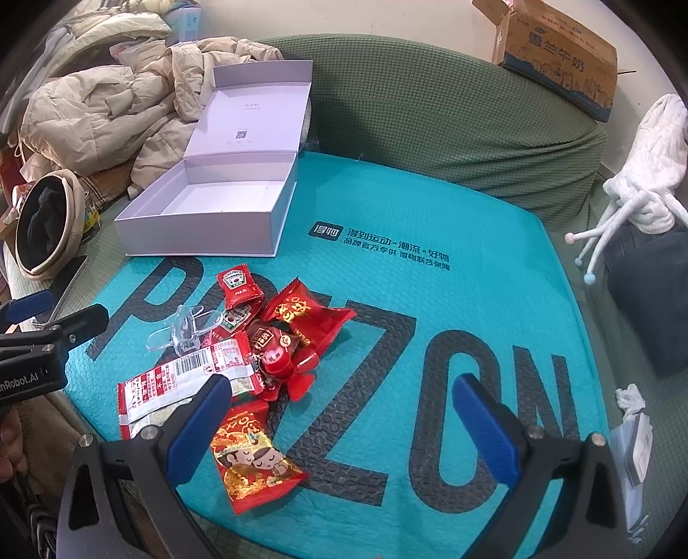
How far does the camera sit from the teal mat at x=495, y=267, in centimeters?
Roughly 33.3 centimeters
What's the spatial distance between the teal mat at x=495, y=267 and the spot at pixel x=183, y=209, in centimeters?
Roughly 48.4 centimeters
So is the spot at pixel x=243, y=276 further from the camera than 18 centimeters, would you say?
Yes
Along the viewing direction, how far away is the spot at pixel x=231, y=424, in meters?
Roughly 0.155 meters
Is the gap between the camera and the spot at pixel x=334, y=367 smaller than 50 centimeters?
Yes
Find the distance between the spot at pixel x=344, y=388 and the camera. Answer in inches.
Roughly 8.0 inches
